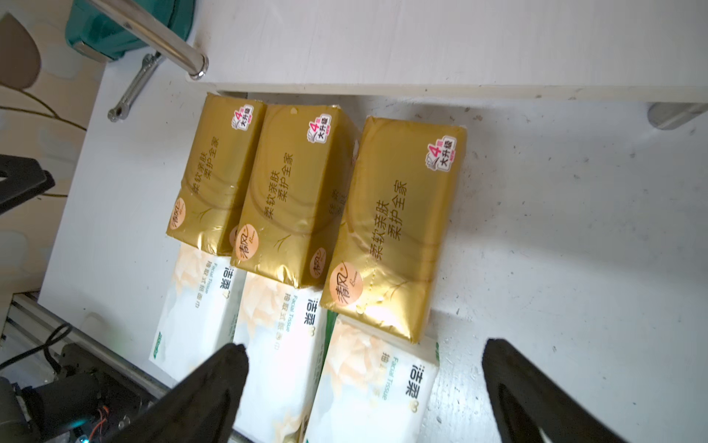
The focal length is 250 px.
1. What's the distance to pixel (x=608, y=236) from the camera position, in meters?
0.206
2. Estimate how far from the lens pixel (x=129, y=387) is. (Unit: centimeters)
34.3
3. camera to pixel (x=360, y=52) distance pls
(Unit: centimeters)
22.3
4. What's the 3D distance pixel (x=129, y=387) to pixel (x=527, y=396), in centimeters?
48.7
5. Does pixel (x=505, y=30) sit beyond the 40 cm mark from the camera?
No.
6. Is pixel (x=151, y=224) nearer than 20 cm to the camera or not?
No.
